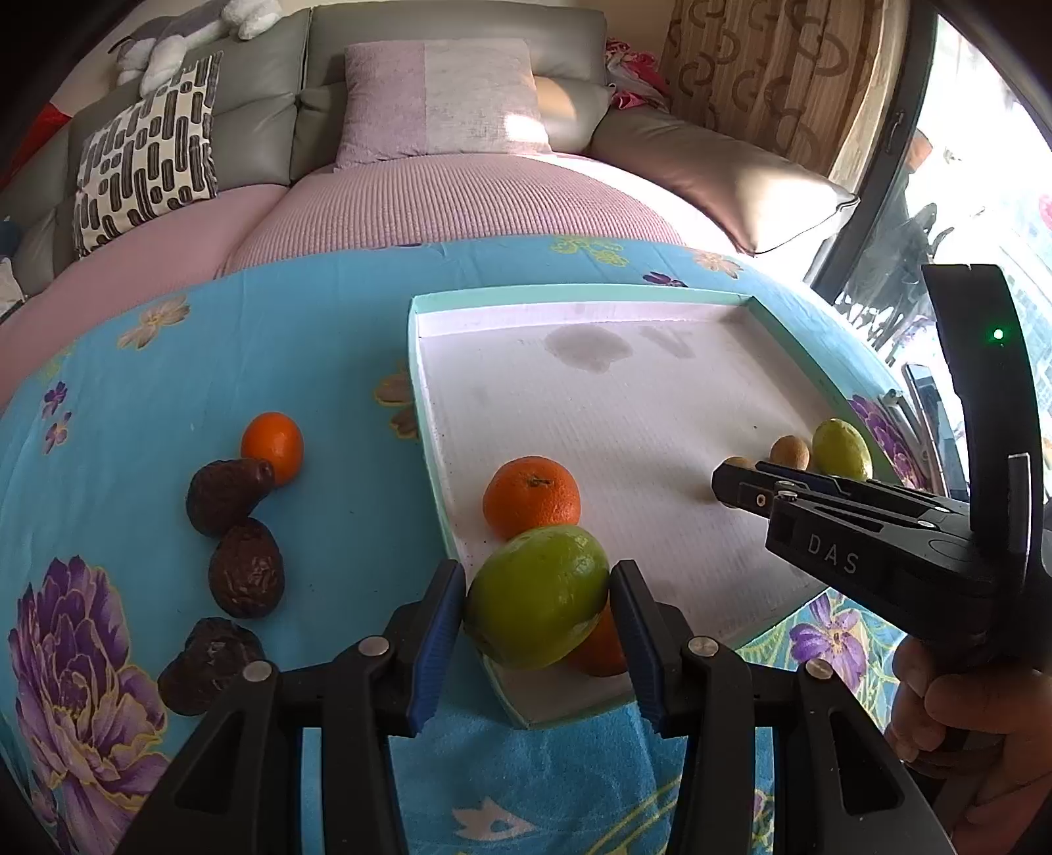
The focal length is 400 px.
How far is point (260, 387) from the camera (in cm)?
20.8
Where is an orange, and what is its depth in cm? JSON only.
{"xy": [532, 496], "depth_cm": 15.3}
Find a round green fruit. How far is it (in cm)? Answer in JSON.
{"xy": [536, 596], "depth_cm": 10.3}
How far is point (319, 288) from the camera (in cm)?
27.2
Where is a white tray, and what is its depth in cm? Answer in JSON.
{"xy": [659, 421], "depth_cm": 23.0}
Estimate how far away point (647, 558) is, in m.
0.178
